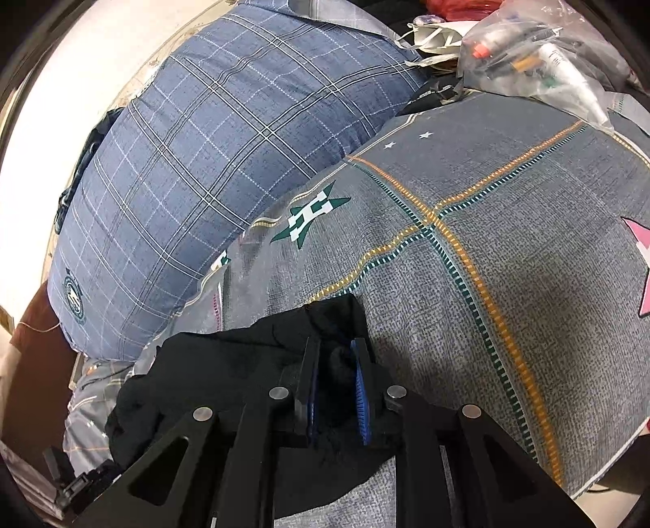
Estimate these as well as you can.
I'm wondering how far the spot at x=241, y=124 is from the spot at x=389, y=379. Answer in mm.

About 443 millimeters

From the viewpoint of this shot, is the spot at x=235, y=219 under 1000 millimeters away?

Yes

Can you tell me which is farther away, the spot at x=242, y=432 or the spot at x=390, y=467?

The spot at x=390, y=467

